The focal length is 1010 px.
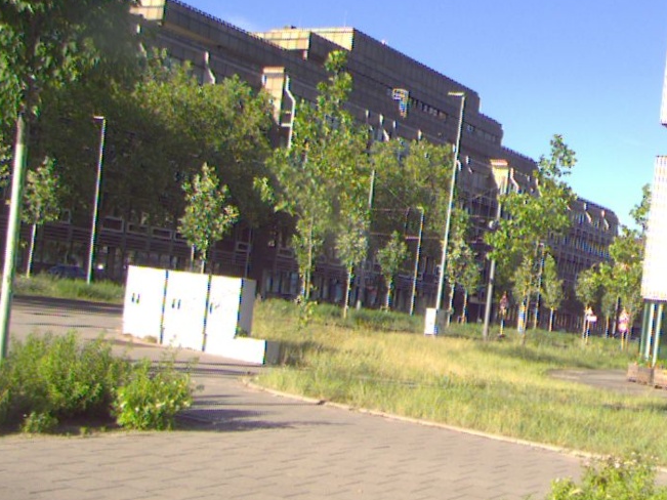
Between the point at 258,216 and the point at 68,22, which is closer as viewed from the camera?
the point at 68,22

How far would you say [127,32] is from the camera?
9.82 meters

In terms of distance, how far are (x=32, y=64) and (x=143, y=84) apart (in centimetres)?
94

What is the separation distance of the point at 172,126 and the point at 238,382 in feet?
206

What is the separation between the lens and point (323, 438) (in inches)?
372

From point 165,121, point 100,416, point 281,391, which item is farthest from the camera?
point 165,121

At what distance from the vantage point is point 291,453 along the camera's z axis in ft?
27.6

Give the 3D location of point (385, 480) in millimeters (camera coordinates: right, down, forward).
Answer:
(398, 1677, 7633)

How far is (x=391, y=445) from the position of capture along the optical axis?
923 cm

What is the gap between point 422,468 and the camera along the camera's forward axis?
822 cm

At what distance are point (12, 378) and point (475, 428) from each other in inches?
182

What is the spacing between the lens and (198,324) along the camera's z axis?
2017cm

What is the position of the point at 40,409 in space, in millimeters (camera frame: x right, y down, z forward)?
(-2322, 1276, 8876)

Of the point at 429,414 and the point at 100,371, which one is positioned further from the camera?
the point at 429,414

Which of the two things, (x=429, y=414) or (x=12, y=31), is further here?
(x=429, y=414)

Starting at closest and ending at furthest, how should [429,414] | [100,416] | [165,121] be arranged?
1. [100,416]
2. [429,414]
3. [165,121]

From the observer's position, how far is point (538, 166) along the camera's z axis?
38.0 metres

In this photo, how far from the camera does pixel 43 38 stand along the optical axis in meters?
9.71

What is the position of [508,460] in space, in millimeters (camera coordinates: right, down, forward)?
(1583, 1842, 8992)

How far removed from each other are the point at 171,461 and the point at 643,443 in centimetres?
524

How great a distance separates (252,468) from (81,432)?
1697mm

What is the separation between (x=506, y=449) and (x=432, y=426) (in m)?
1.37

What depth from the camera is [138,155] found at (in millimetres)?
73554
